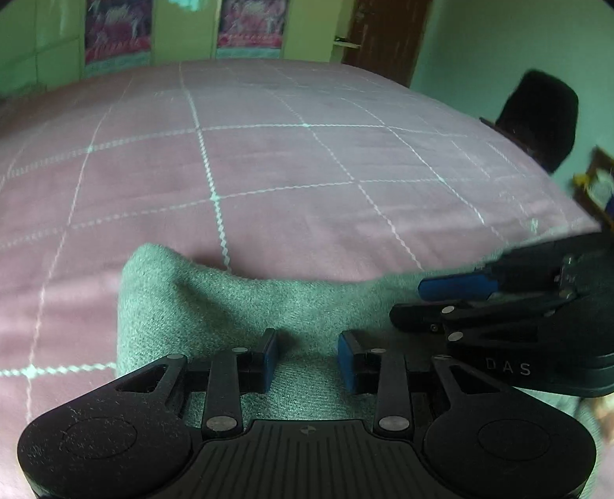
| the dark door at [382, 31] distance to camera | 194.8cm. |
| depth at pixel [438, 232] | 29.9cm. |
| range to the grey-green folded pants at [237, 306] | 16.9cm. |
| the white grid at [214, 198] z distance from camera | 27.4cm. |
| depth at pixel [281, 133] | 40.9cm. |
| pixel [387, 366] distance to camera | 9.0cm. |
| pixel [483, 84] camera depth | 188.2cm. |
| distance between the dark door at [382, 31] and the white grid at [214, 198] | 257.7cm. |
